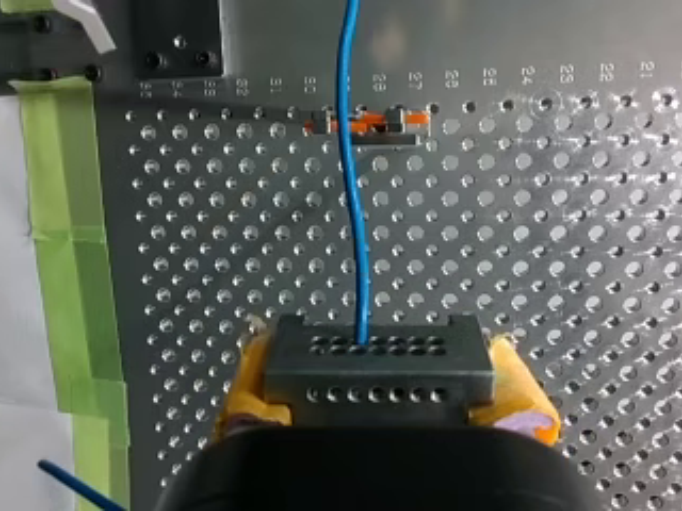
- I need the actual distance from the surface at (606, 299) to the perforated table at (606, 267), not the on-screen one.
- Straight line: 1.8 centimeters.
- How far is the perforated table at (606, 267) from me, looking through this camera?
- Approximately 35.2 centimeters.
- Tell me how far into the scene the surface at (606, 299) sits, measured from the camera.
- 35.5 centimeters, roughly.
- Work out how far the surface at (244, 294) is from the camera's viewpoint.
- Maybe 39.9 centimeters.
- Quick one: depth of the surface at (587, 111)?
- About 34.0 centimeters from the camera.
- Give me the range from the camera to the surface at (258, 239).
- It's 39.1 centimeters away.
